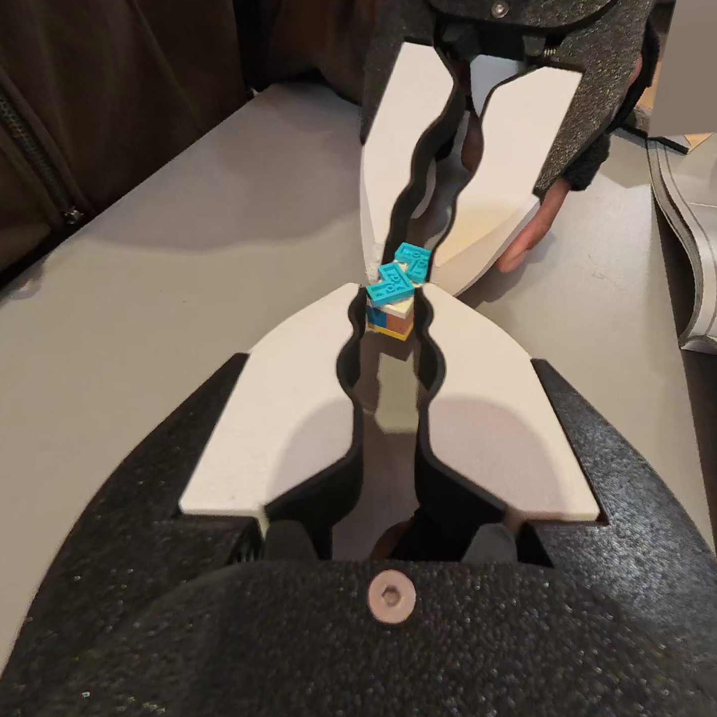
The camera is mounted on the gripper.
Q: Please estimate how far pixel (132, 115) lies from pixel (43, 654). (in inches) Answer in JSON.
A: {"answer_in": 10.7}
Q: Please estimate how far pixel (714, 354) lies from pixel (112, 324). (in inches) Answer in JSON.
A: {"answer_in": 11.4}
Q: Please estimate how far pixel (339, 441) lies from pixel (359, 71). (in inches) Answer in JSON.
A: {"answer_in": 10.7}
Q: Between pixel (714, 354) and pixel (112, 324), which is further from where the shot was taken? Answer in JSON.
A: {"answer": "pixel (112, 324)"}
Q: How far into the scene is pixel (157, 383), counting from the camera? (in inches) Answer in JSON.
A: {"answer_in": 7.7}
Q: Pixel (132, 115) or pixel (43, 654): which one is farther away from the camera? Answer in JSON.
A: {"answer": "pixel (132, 115)"}
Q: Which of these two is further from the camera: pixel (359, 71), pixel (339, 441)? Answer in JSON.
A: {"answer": "pixel (359, 71)"}
